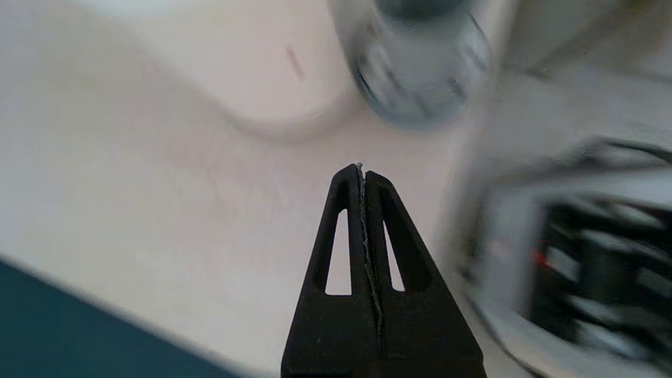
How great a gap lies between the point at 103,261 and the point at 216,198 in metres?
0.176

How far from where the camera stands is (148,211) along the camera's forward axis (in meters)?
0.478

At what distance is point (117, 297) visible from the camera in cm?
46.0

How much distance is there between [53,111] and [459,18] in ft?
1.875

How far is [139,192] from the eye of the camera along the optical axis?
0.486 meters

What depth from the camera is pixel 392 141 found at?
0.425 metres

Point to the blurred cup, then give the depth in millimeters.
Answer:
(416,43), 285 millimeters

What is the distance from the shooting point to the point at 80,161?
51.6 centimetres

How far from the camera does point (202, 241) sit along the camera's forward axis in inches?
17.86

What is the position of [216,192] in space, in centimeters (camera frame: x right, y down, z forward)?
(-14.7, 0.5, 46.3)

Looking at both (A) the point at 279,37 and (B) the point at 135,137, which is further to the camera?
(B) the point at 135,137

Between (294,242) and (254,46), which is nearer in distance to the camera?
(254,46)

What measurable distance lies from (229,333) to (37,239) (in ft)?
1.040

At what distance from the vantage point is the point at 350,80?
0.372m

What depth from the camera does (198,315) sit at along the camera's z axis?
1.429 ft

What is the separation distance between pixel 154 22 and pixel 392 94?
0.712ft

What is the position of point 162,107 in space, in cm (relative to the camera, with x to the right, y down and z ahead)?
(-23.2, -10.9, 50.3)

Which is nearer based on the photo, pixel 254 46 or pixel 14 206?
pixel 254 46
